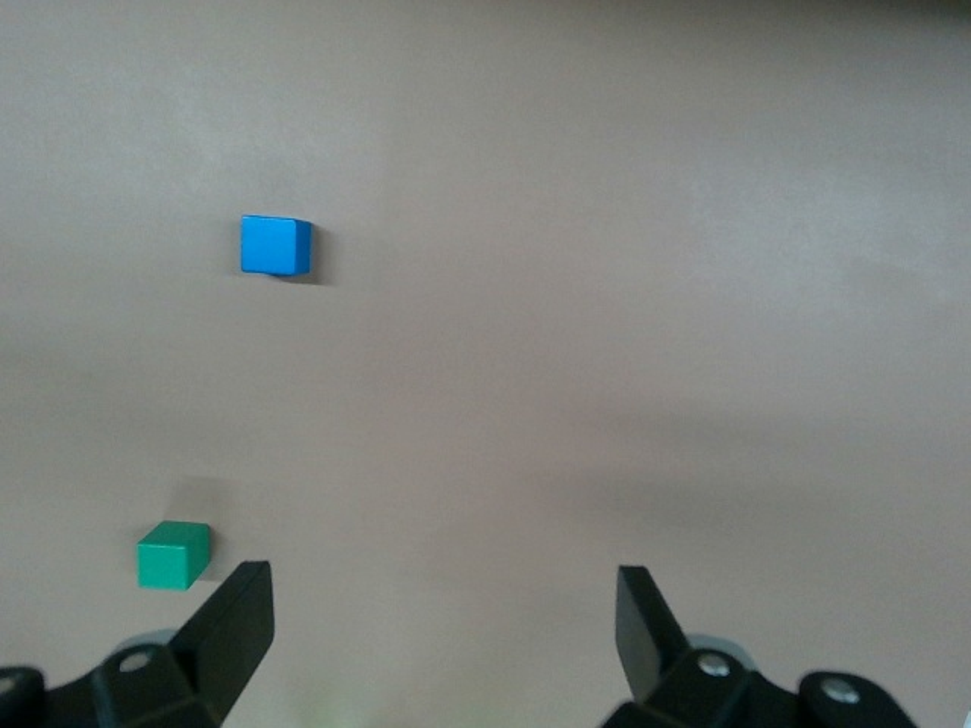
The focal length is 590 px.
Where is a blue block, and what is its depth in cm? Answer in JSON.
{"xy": [275, 243], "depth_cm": 51.5}
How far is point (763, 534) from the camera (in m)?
0.626
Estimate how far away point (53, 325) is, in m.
0.569
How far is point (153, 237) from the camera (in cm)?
55.6
